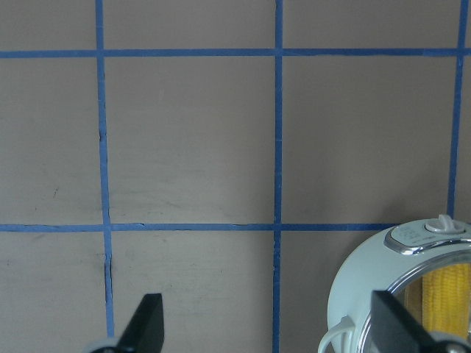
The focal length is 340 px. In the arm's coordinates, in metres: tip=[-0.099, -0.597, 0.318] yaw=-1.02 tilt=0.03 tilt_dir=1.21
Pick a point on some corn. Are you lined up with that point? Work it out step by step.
Corn: at (445, 286)
Where the gripper would land: (250, 200)
Gap right in the picture ≈ 0.220 m
Gap up in the picture ≈ -0.087 m
Picture right, in the arm's axes = (cos(yaw), sin(yaw)) = (cos(-1.02), sin(-1.02)) = (0.523, -0.852)
Picture up, in the arm's axes = (-sin(yaw), cos(yaw)) = (0.852, 0.523)
Move = gap right × picture right + gap up × picture up = 0.220 × (0.523, -0.852) + (-0.087) × (0.852, 0.523) = (0.041, -0.233) m
New position = tip + move = (-0.099, -0.597) + (0.041, -0.233) = (-0.058, -0.830) m
Length of the move = √(0.041² + (-0.233)²) = 0.237 m
Lined up (within 0.02 m)? 0.237 ≥ 0.02, so no
